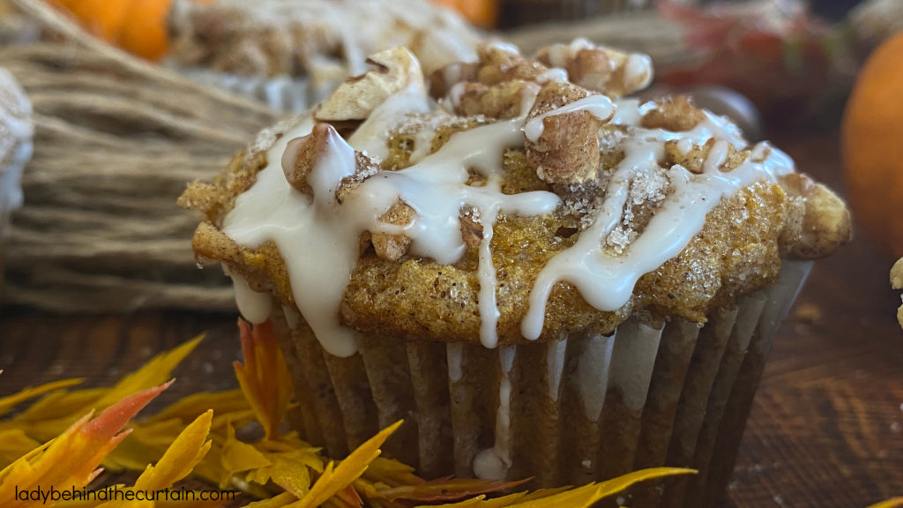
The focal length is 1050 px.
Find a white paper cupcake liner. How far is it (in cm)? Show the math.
Location: (552, 399)
Edges: (302, 406), (754, 392)
Apparent size = sqrt((754 - 302)^2 + (406 - 392)^2) = 452 px
Actual size: about 5.4 cm
Distance from the camera = focal length * actual size / apparent size = 1050 * 5.4 / 452 = 12.5 cm
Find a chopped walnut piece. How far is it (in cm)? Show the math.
Location: (600, 67)
Edges: (537, 52), (651, 78)
Apparent size = sqrt((651 - 537)^2 + (78 - 52)^2) = 117 px
Actual size: about 1.5 cm
Distance from the camera = focal length * actual size / apparent size = 1050 * 1.5 / 117 = 13.5 cm
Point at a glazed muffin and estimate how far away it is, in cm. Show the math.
Location: (520, 265)
Edges: (182, 203), (791, 297)
Apparent size = sqrt((791 - 182)^2 + (297 - 203)^2) = 616 px
Actual size: about 7.0 cm
Distance from the camera = focal length * actual size / apparent size = 1050 * 7.0 / 616 = 11.9 cm
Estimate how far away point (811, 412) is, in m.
0.15
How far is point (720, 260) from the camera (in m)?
0.11
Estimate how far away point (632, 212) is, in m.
0.12
